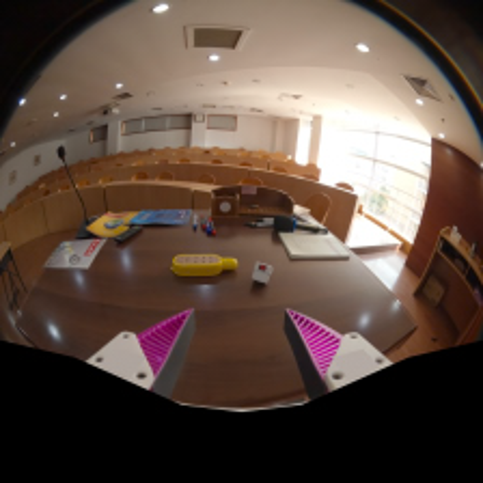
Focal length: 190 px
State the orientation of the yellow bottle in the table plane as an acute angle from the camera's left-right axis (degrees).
9°
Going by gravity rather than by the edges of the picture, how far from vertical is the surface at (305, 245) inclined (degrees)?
89°
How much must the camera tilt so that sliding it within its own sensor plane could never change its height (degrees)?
62°
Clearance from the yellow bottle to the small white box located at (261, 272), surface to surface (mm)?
61mm
